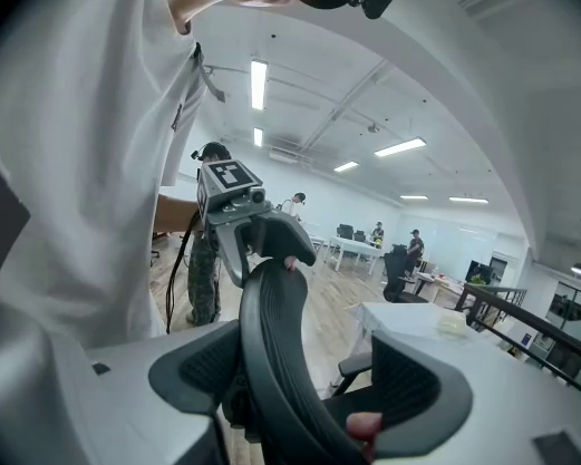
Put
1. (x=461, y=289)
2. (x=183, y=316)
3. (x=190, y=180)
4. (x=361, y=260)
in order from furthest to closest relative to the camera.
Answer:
(x=361, y=260), (x=190, y=180), (x=461, y=289), (x=183, y=316)

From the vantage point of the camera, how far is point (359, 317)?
86.1 cm

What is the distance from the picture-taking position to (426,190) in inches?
194.67

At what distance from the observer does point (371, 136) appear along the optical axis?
353.0cm

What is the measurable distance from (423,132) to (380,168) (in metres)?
2.586

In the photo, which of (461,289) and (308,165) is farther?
(308,165)

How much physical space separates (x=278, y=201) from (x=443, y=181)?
211.91 inches

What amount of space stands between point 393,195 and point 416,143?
12.439 feet

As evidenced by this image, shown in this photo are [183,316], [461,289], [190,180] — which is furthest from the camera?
[190,180]

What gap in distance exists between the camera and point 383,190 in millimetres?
5350

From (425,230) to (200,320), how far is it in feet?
21.354

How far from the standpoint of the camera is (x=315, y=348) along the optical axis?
1318 mm

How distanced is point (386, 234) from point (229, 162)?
654.3 centimetres

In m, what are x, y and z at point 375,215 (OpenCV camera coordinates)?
(2.997, -0.631, 5.574)

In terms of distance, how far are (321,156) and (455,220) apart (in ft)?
15.495

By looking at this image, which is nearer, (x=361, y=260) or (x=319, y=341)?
(x=319, y=341)

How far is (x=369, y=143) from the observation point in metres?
3.874

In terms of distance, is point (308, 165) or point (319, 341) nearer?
point (319, 341)

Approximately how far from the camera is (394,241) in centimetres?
573.2

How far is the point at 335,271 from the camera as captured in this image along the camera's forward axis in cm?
363.7

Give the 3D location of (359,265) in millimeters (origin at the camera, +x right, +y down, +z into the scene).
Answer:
(1959, 940, 4483)

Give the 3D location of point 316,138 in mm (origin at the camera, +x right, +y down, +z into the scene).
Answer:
(639, -2481, 4160)

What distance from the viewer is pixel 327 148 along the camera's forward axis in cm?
495.8
